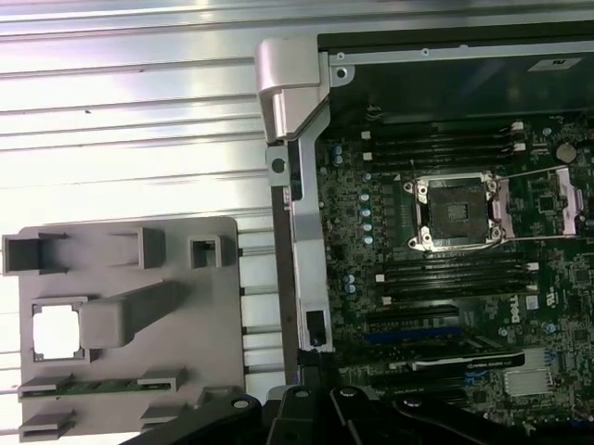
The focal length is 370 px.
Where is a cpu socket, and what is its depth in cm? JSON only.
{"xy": [452, 203], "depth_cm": 36.0}
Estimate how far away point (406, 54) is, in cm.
21.3
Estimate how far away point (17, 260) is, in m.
0.334
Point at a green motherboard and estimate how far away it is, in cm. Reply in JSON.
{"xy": [458, 222], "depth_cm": 36.0}
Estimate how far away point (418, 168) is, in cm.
36.2
